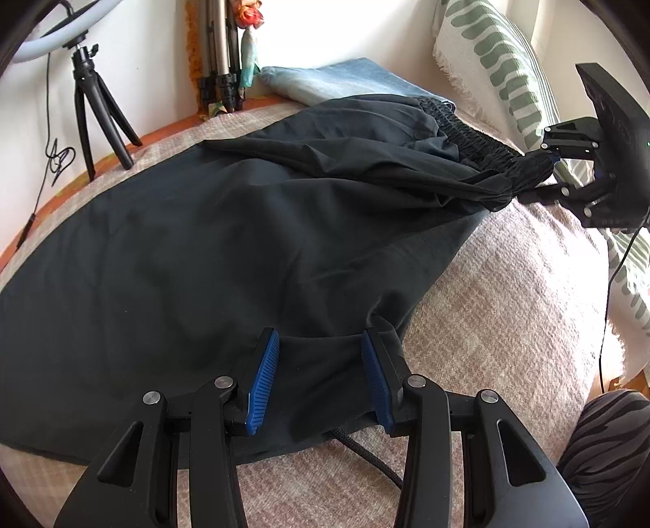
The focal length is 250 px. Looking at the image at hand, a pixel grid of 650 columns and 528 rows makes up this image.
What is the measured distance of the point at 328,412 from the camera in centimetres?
11.1

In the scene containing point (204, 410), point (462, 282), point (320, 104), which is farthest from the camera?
point (320, 104)

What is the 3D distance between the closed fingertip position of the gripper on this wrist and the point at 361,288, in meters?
0.036

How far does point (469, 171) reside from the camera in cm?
18.2

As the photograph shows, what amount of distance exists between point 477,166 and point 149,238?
33.6 centimetres

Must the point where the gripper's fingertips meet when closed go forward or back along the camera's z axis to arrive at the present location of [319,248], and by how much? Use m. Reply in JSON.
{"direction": "forward", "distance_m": 0.027}

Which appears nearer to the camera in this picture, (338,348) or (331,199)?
(338,348)

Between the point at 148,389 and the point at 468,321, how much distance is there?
0.695 ft

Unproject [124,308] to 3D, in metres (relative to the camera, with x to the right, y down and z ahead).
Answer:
(-0.135, 0.027, 0.132)

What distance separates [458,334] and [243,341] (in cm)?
13.7

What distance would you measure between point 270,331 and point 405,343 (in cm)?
8.2

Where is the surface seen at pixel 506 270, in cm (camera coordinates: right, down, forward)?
(16.6, 0.1, 17.8)

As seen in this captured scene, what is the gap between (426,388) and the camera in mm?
73

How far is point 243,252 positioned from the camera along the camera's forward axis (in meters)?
0.157

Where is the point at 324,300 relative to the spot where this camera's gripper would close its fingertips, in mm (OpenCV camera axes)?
(3, -17, 10)

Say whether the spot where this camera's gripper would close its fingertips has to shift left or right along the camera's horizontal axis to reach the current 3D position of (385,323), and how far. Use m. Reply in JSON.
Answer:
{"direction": "right", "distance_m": 0.037}

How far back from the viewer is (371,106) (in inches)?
9.97

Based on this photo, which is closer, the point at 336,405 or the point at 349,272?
the point at 336,405

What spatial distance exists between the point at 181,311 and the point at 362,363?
0.109 meters

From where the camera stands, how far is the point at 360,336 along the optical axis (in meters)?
0.125

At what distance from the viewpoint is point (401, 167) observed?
176 millimetres

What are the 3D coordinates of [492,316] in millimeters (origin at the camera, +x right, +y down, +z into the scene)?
(130, 36, 154)

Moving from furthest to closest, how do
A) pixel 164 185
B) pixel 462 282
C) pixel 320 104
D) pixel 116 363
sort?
pixel 320 104 → pixel 164 185 → pixel 462 282 → pixel 116 363

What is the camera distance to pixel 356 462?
0.102 metres

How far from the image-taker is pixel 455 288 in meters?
0.165

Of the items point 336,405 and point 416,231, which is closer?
point 336,405

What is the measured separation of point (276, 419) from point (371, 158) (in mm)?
193
